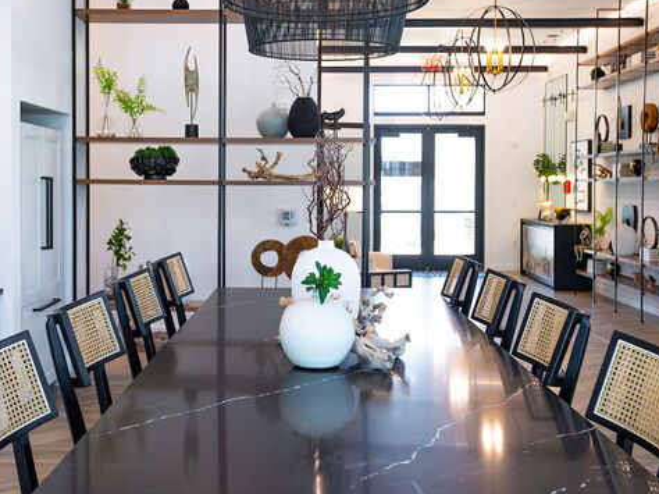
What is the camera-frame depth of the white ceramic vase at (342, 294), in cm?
243.6
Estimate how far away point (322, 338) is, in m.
2.096
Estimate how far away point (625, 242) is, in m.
7.762
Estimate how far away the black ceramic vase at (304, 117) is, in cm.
477.0
